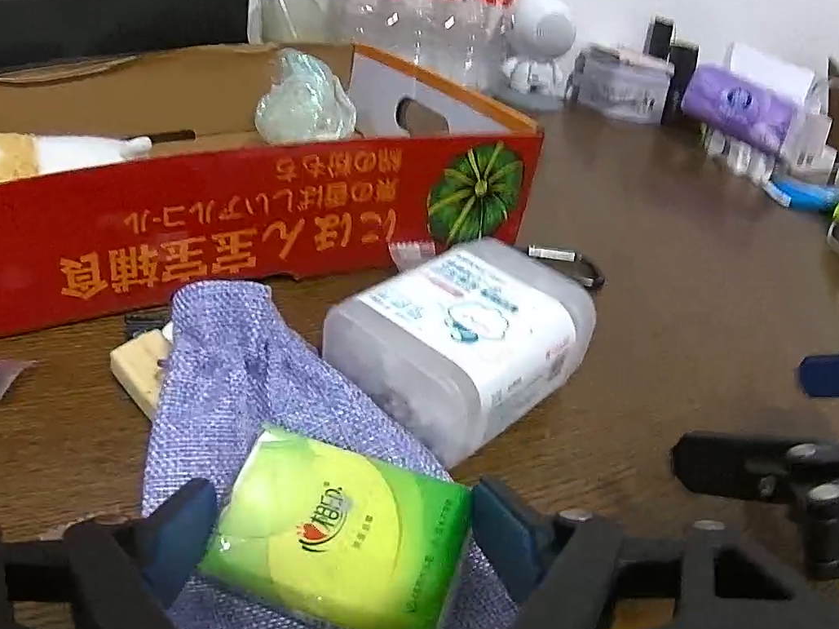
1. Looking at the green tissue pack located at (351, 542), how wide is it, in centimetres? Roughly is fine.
6 centimetres
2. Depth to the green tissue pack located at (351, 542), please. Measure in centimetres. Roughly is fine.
14 centimetres
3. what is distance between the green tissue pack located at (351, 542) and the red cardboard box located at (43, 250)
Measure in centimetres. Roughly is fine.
17 centimetres
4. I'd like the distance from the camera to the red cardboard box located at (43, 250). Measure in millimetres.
219 millimetres
